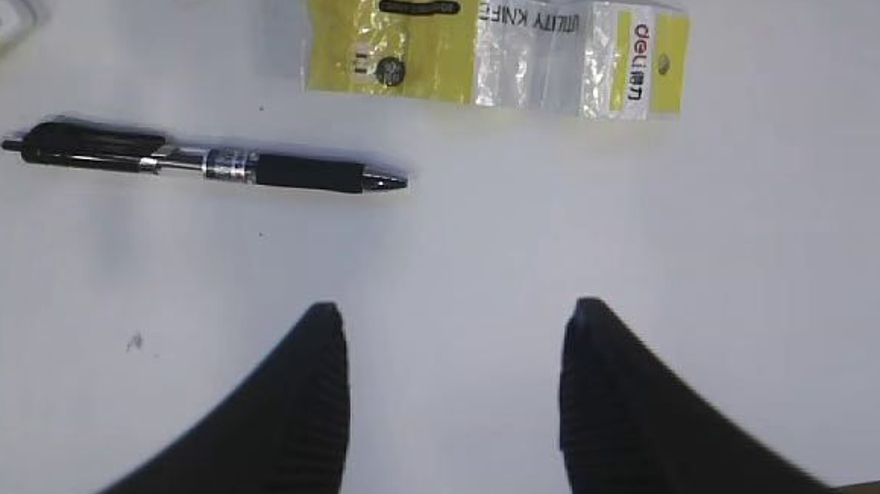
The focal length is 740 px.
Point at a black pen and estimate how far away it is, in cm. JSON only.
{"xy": [64, 143], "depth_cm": 26.8}
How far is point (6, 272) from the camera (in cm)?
28.4
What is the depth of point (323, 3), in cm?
25.1
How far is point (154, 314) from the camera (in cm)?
28.5
